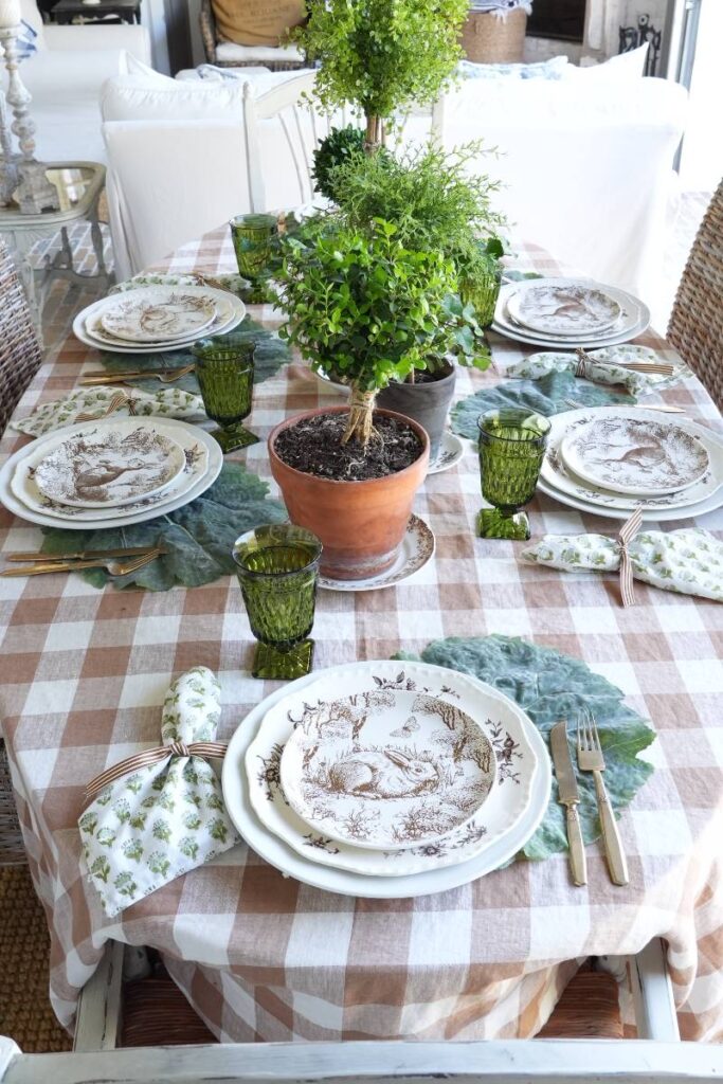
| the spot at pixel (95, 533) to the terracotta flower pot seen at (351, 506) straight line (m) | 0.35 |
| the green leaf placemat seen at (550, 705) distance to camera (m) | 1.53 |
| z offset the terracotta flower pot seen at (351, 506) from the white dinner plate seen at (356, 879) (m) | 0.32 |
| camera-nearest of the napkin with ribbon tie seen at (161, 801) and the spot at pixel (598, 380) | napkin with ribbon tie seen at (161, 801) |
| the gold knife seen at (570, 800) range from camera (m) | 1.43 |
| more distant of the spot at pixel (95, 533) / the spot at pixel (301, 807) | spot at pixel (95, 533) |
